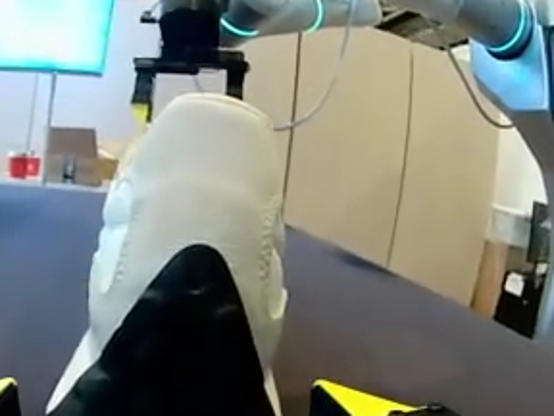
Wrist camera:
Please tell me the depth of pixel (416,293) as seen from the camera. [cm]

44.7

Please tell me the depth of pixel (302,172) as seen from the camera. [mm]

2402

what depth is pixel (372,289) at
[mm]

430

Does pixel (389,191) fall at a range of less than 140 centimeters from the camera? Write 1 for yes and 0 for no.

0

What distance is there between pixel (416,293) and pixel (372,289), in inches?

2.5

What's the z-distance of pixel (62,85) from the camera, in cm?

208.5

